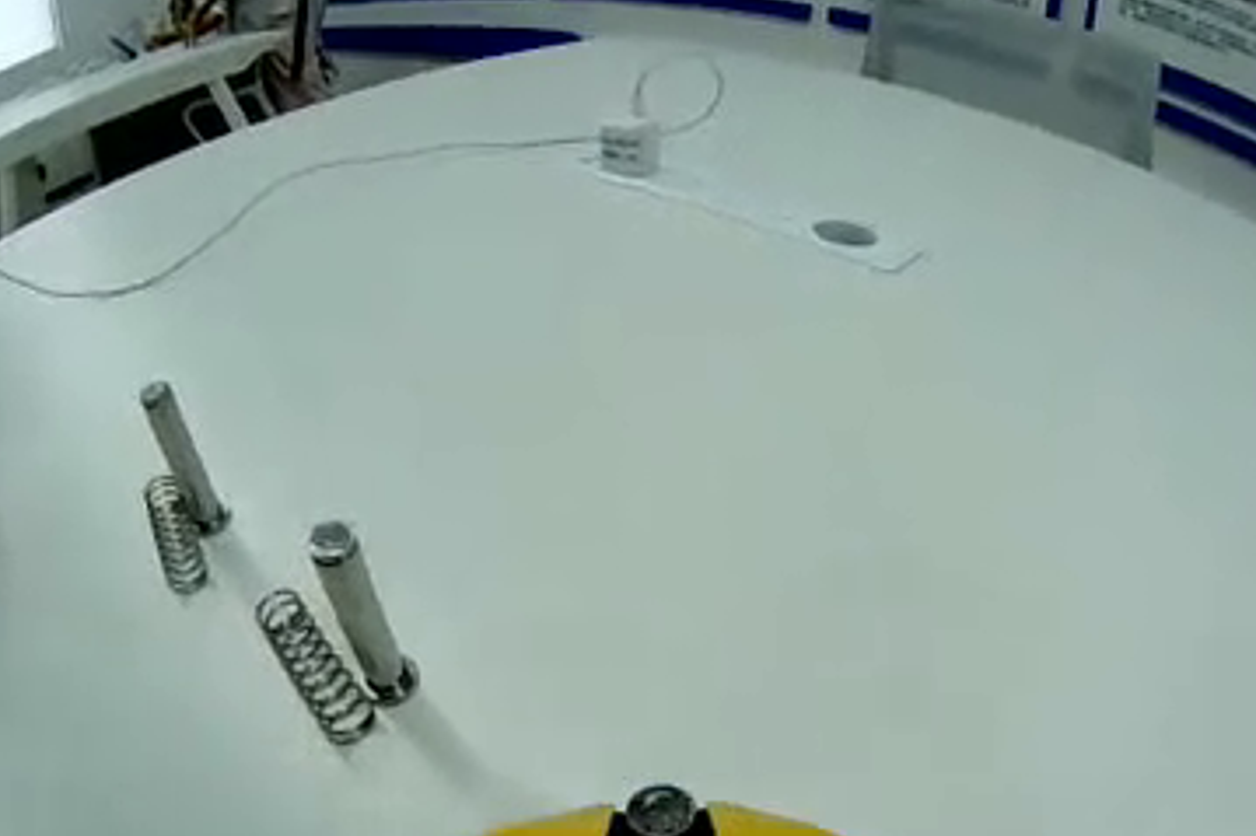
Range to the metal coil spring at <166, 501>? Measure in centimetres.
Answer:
22.8
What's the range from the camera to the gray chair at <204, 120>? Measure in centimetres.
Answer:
182.0
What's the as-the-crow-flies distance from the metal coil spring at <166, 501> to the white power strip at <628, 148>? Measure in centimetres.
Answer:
37.9
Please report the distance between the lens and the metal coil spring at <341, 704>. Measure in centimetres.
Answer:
18.1
